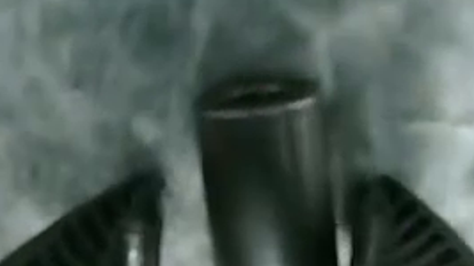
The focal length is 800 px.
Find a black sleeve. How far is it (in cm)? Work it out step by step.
Pixel: (267, 215)
Endpoints: (208, 222), (336, 204)
Size in the image = sqrt((336 - 208)^2 + (222 - 204)^2) = 129 px
Real size: about 1.6 cm
Distance from the camera = focal length * real size / size in the image = 800 * 1.6 / 129 = 9.9 cm
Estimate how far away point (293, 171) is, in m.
0.094
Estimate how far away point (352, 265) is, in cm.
10.0
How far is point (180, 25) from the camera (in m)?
0.093
